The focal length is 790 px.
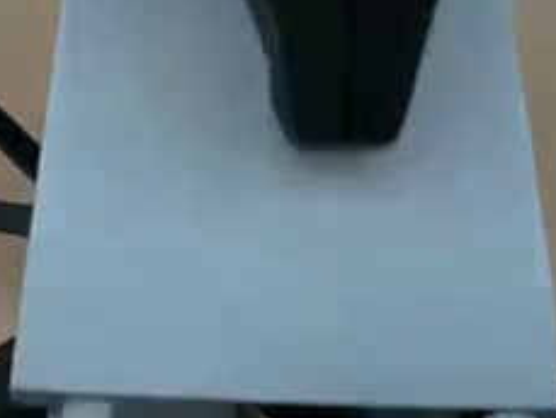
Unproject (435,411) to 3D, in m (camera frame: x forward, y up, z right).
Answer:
(0.080, -0.020, 0.016)

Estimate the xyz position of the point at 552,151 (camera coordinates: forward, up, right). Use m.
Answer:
(0.142, 0.010, 0.047)

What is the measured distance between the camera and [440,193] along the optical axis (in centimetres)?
9.0

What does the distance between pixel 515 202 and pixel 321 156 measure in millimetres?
22

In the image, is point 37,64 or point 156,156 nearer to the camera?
point 156,156

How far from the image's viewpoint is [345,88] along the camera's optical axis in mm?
90

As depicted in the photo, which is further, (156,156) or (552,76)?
(552,76)

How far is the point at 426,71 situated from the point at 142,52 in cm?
3.4

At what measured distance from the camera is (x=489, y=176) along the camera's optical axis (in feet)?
0.301

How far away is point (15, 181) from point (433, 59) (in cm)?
7.3

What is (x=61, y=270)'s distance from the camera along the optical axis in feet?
0.265

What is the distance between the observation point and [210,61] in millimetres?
95

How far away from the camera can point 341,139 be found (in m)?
0.091

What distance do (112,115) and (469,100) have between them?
42 millimetres

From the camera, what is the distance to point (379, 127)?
9.1cm

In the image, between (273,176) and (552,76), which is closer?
(273,176)

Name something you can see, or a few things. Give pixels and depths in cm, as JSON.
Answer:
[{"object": "flat white cover", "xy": [282, 244], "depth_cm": 8.5}]

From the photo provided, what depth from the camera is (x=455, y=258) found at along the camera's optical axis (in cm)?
8.7
